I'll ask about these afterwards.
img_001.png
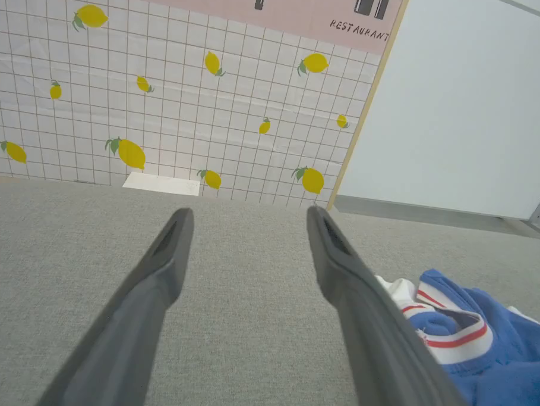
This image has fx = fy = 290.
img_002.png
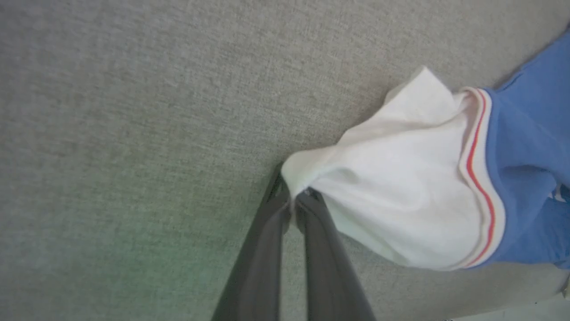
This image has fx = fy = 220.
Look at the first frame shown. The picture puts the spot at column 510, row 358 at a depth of 22 centimetres.
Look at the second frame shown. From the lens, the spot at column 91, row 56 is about 7 centimetres away.
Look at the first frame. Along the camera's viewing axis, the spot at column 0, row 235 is 25 centimetres out.
